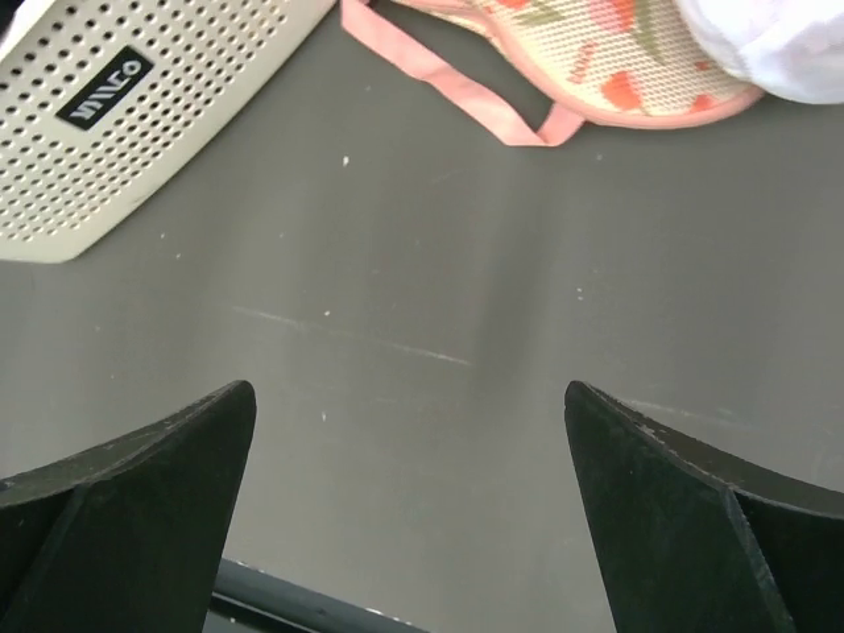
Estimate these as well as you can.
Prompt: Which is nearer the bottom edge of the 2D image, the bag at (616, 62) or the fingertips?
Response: The fingertips.

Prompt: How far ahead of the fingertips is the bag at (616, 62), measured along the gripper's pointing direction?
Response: 20.1 cm.

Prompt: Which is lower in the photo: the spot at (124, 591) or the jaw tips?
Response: The spot at (124, 591).

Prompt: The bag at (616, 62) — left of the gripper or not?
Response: No.

